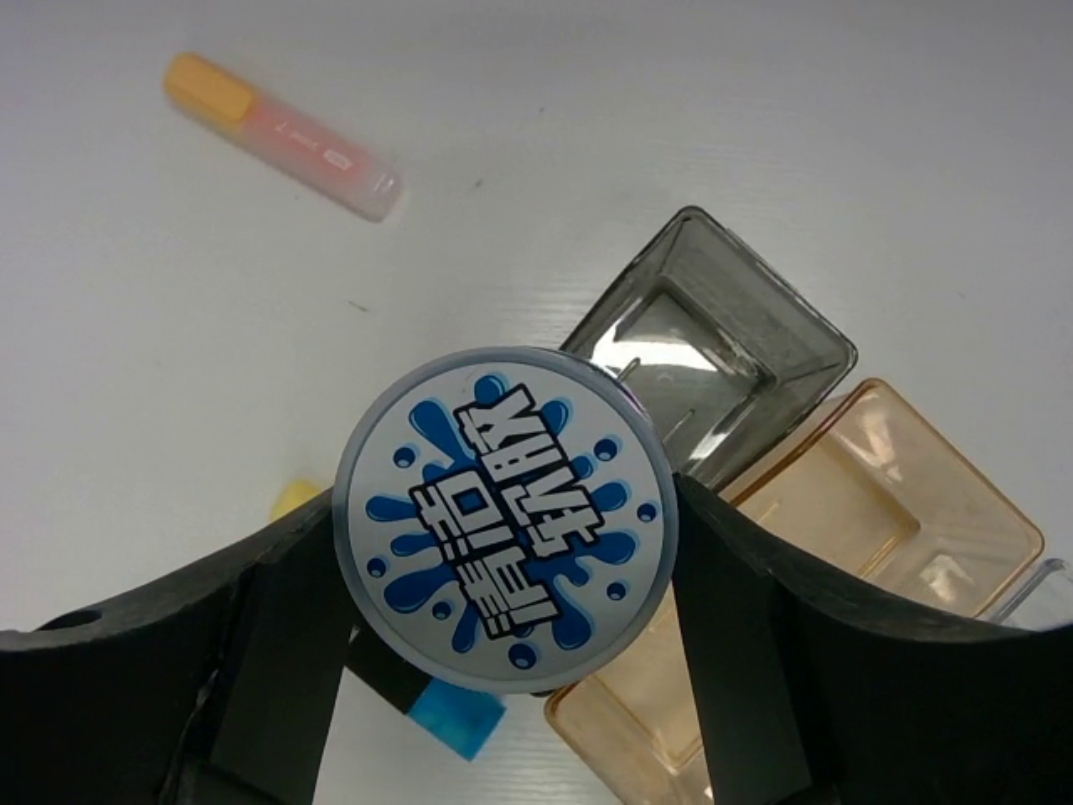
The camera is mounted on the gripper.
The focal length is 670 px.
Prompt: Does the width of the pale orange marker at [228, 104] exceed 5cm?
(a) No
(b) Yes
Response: (a) No

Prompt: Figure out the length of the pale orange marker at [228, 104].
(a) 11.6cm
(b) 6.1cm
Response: (a) 11.6cm

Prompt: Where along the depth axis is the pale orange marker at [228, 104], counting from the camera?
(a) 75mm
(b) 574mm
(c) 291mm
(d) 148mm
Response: (c) 291mm

